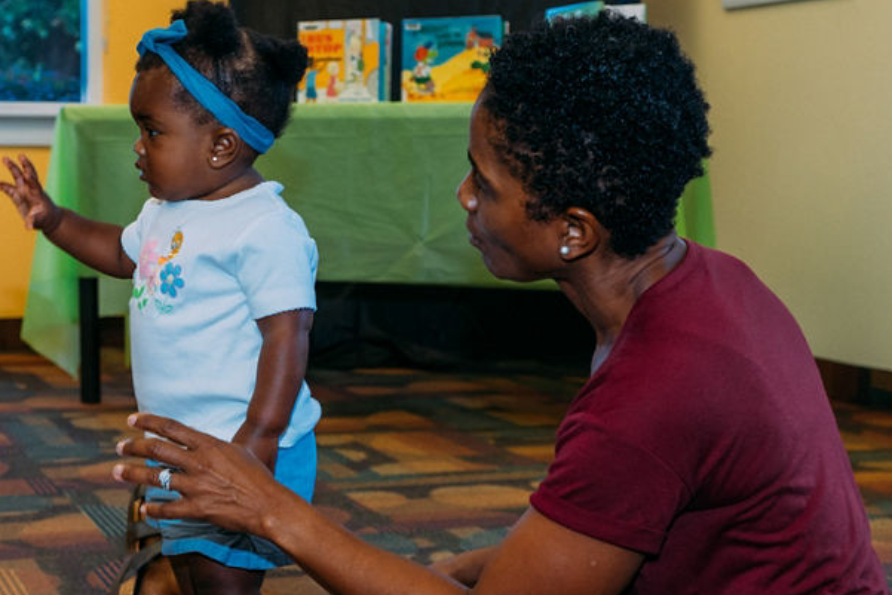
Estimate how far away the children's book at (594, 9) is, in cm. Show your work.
Opposite edges: (545, 11), (647, 10)
Actual size ≈ 23.9 cm
Size in the image = √((647 - 545)² + (11 - 10)²) = 102 px
Focal length ≈ 1470 px
Depth = focal length · actual size / size in the image = 1470 · 23.9 / 102 = 344.4 cm
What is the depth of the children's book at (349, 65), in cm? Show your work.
Opposite edges: (297, 39), (391, 39)
Actual size ≈ 23.1 cm
Size in the image = 391 - 297 = 94 px
Depth = focal length · actual size / size in the image = 1470 · 23.1 / 94 = 361.2 cm
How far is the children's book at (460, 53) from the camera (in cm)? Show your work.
Opposite edges: (401, 34), (505, 34)
Actual size ≈ 26.5 cm
Size in the image = 505 - 401 = 104 px
Depth = focal length · actual size / size in the image = 1470 · 26.5 / 104 = 374.6 cm
